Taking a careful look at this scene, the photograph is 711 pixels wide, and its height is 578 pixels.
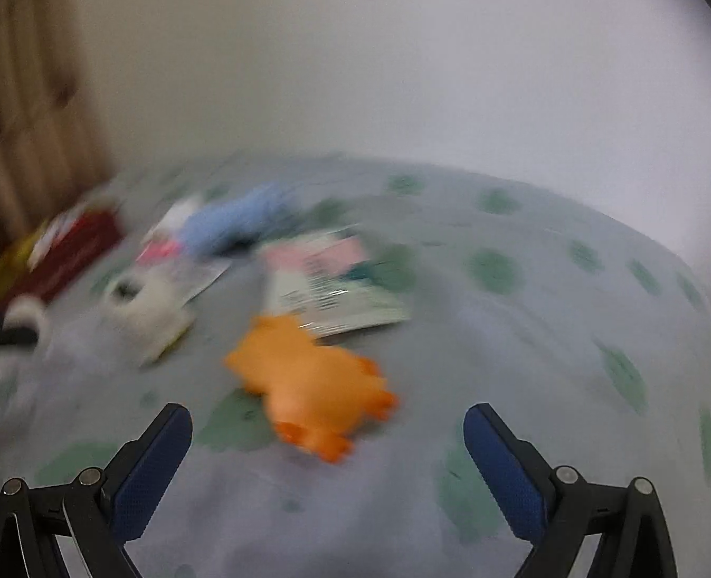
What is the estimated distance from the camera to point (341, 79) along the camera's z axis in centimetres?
42.6

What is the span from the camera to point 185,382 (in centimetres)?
18.2

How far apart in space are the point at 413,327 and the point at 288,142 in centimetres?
45.2

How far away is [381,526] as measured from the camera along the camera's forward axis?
119mm

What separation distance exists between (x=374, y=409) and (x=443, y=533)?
71mm

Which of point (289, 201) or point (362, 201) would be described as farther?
point (362, 201)

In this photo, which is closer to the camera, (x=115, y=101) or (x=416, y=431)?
(x=416, y=431)

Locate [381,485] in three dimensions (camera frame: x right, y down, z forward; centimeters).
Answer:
(1.4, 9.4, 13.6)

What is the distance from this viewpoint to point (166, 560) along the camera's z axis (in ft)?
0.31

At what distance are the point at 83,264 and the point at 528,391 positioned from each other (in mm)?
468

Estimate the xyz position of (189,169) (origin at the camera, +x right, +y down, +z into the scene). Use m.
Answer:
(-0.330, -0.250, 0.568)

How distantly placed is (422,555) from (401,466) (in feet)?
0.16

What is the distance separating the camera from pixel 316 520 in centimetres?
12.1

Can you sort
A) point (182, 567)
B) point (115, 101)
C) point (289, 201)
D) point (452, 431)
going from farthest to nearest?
point (115, 101), point (289, 201), point (452, 431), point (182, 567)

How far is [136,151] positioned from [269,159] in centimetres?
48.5

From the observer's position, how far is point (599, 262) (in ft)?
0.93

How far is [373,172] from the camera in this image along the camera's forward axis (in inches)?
17.75

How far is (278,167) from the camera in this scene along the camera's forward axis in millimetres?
496

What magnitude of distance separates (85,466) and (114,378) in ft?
0.24

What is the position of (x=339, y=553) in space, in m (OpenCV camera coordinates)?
(-0.004, 0.116, 0.108)

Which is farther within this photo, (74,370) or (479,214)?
(479,214)

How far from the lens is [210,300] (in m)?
0.25

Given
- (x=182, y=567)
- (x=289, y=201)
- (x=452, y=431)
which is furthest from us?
(x=289, y=201)
